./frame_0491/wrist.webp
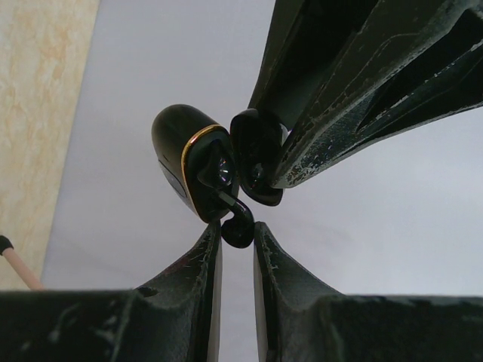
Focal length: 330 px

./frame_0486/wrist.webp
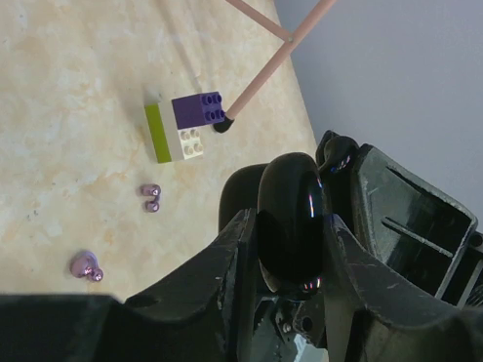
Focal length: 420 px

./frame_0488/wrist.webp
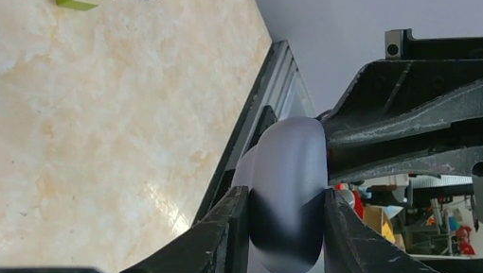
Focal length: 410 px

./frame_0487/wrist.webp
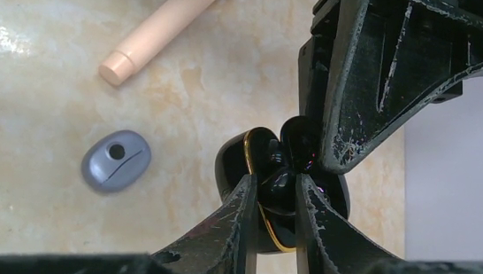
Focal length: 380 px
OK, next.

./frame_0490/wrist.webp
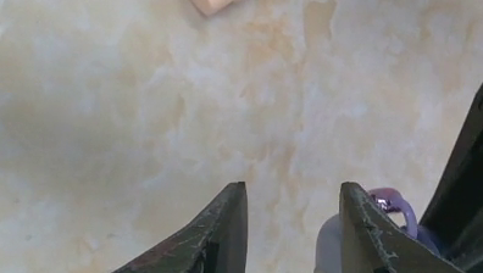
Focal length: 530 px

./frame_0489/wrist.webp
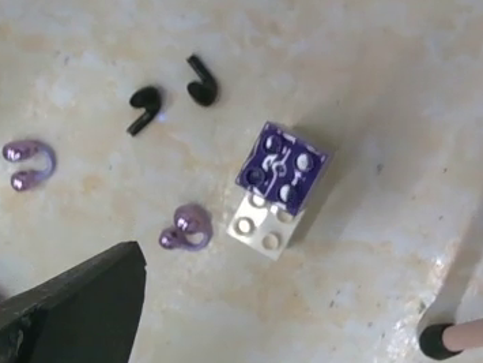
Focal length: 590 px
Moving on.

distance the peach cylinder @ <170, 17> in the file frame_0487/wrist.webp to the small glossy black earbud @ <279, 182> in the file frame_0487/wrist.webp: 314 millimeters
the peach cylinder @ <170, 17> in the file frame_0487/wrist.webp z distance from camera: 418 millimeters
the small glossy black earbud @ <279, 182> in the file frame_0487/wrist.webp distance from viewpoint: 153 millimeters
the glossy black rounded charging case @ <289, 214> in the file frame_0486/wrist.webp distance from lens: 136 millimeters
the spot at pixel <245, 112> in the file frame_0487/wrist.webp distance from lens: 493 millimeters
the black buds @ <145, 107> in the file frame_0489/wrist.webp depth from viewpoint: 351 millimeters
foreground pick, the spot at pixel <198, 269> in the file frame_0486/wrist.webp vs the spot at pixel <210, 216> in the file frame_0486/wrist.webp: the spot at pixel <198, 269> in the file frame_0486/wrist.webp
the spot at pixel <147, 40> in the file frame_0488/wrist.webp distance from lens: 491 millimeters
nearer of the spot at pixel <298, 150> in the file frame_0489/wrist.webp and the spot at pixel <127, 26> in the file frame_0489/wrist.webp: the spot at pixel <298, 150> in the file frame_0489/wrist.webp
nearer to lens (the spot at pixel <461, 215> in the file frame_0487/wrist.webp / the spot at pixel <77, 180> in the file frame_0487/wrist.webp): the spot at pixel <77, 180> in the file frame_0487/wrist.webp
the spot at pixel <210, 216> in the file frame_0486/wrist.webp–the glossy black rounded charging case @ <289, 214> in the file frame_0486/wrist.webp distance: 408 millimeters
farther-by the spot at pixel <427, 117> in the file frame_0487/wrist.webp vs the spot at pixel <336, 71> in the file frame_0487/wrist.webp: 540 millimeters
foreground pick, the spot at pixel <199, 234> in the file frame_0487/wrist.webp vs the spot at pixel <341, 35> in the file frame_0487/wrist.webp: the spot at pixel <199, 234> in the file frame_0487/wrist.webp
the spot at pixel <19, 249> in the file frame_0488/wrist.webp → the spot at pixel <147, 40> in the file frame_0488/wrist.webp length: 265 millimeters
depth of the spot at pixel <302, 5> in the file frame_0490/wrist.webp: 374 millimeters
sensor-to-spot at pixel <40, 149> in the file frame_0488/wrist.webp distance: 350 millimeters
